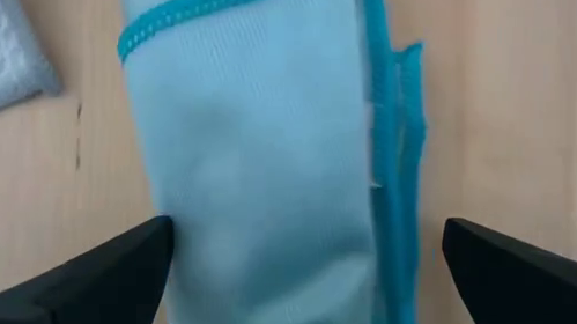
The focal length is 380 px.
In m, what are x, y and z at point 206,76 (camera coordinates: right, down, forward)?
(-0.021, -0.022, 0.098)

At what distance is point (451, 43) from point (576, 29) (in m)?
0.038

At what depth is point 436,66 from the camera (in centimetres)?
11.9

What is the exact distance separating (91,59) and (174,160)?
0.049 m

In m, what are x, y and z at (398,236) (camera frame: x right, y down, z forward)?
(0.031, 0.021, 0.109)

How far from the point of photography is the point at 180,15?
9.8cm

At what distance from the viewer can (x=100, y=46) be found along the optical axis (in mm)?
118

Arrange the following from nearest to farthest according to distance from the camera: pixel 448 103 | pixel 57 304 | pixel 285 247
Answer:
pixel 57 304
pixel 285 247
pixel 448 103

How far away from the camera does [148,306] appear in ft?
0.314

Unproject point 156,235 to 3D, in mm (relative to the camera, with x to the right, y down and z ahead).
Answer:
(-35, 19, 96)

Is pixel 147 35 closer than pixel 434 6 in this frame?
Yes

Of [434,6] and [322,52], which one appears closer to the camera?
[322,52]

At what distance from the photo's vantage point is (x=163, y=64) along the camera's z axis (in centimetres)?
9.8

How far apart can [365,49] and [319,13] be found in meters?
0.019

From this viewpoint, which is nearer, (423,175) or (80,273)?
(80,273)

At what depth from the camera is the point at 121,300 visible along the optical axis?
3.24 inches

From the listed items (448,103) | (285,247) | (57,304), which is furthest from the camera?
(448,103)

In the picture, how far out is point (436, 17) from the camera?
121 millimetres

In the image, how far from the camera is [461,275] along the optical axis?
0.098 metres

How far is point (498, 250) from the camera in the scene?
8.4cm

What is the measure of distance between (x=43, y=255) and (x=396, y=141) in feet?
0.370
